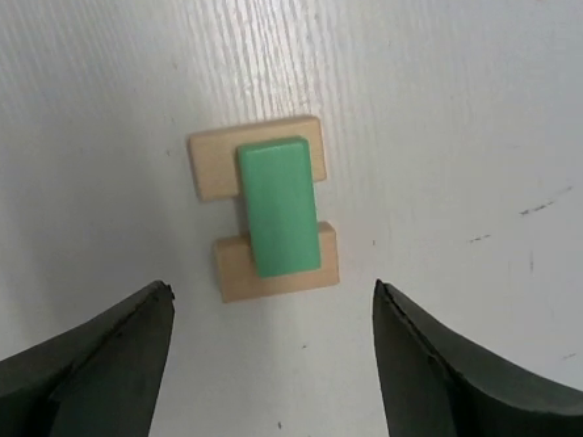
Measured along the approach axis, the fingertips are short of the mint green block at pixel (277, 205) by 7 centimetres.
